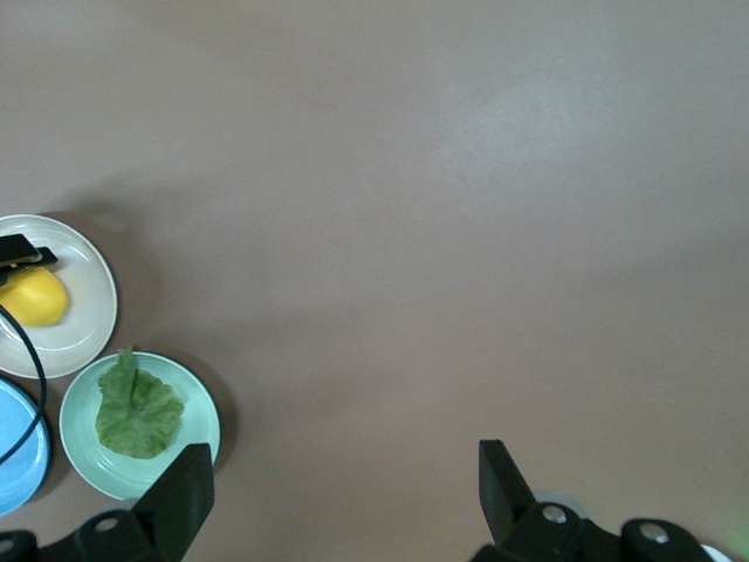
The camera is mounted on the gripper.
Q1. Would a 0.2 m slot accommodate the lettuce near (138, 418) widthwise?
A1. Yes

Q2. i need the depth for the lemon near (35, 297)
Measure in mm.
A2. Roughly 508 mm from the viewpoint.

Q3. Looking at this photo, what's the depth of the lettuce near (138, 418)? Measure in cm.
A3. It's about 56.2 cm away.

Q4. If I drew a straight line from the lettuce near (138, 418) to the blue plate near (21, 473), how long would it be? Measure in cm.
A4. Around 17.4 cm.

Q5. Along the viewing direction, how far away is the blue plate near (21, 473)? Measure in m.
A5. Looks like 0.575 m.

